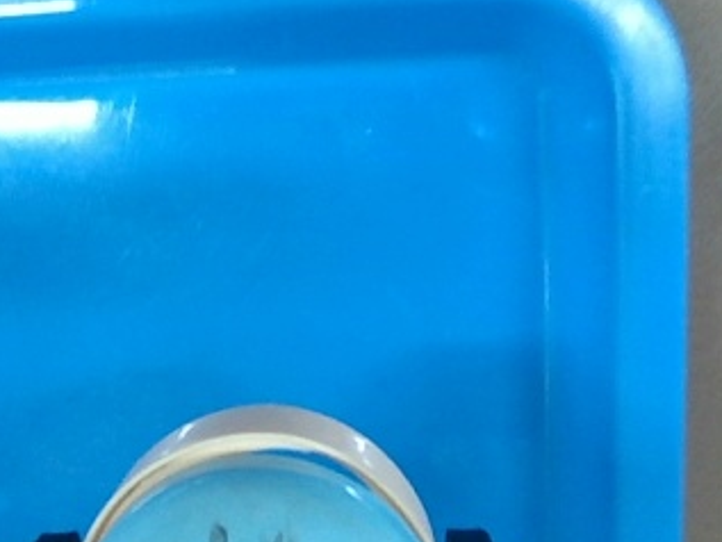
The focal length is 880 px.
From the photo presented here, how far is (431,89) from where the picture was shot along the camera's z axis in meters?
0.20

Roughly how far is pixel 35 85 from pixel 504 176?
0.370 feet

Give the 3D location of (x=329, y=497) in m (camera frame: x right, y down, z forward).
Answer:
(-0.005, 0.032, 0.126)

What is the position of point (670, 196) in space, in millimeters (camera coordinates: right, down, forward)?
(60, -14, 173)

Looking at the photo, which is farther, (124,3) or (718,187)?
(718,187)

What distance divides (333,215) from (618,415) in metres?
0.08

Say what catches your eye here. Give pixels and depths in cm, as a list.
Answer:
- tray [622,219]: 17.5 cm

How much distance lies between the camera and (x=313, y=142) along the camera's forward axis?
0.20 metres

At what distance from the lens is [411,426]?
215 millimetres

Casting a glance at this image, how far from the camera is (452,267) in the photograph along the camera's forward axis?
0.678ft

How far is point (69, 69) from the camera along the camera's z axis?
7.97 inches

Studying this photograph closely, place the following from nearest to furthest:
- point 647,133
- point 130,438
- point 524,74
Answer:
point 647,133
point 524,74
point 130,438

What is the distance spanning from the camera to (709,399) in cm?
21.2

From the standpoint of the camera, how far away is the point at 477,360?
21.0 cm

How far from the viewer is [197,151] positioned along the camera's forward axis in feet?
0.68

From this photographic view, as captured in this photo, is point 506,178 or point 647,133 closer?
point 647,133

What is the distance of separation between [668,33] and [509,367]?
0.08 meters

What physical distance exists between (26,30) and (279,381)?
99mm
